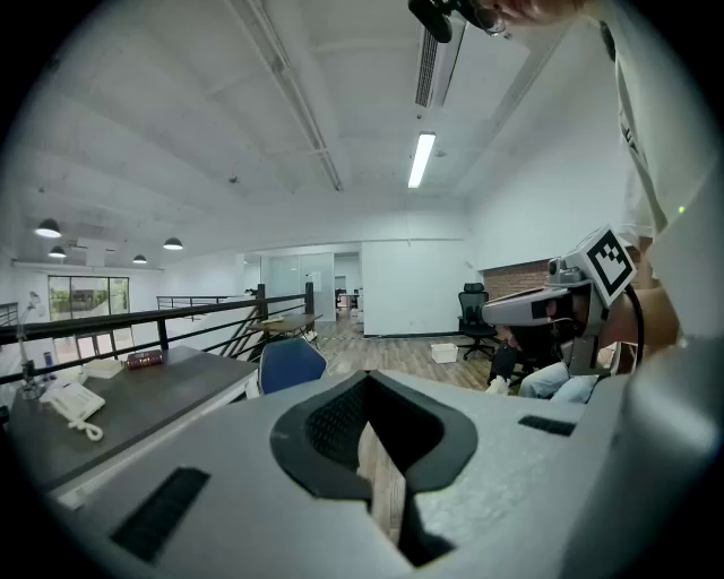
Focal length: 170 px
Query: Could you work out the distance between point x=472, y=374 and the blue chair at x=289, y=363?
A. 7.1 ft B. 14.7 ft C. 3.4 ft
Result: A.
Query: Now determine: point x=449, y=193 or the blue chair at x=289, y=363, which is farther from the camera?
A. point x=449, y=193 B. the blue chair at x=289, y=363
Result: A.
Query: For this image, is point x=475, y=190 less than 20 ft away from the camera?
A. Yes B. No
Result: A.
